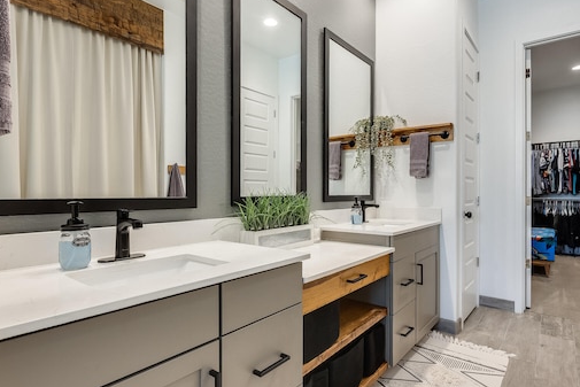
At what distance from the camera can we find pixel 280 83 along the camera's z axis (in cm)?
189

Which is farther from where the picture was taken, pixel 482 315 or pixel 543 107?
pixel 543 107

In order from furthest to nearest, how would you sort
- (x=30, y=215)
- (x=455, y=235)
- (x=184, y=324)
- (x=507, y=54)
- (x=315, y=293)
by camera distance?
1. (x=507, y=54)
2. (x=455, y=235)
3. (x=315, y=293)
4. (x=30, y=215)
5. (x=184, y=324)

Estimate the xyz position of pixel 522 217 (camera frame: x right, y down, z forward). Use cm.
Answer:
(200, 21, 277)

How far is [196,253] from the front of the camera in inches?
48.6

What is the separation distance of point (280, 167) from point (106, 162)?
2.96 feet

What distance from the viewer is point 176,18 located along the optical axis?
1.40m

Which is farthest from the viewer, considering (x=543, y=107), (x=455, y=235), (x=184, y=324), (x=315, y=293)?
(x=543, y=107)

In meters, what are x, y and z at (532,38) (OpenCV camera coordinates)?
(2.09, -1.34, 2.77)

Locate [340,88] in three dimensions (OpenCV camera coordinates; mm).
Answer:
(370, -755, 2386)

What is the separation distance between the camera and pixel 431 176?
2.53 meters

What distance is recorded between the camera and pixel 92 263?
1.06 m

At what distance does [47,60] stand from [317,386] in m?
1.51

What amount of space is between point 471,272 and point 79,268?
2.83m

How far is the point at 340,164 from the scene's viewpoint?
7.82ft

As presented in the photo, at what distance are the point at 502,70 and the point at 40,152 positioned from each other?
3.39 meters

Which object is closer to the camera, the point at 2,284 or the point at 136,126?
the point at 2,284

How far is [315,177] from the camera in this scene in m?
2.16

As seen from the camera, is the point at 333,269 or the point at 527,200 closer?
the point at 333,269

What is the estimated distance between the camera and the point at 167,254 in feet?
3.97

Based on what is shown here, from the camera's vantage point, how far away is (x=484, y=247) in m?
2.97

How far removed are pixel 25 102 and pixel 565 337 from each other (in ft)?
10.9

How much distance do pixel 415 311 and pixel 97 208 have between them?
1.81 meters
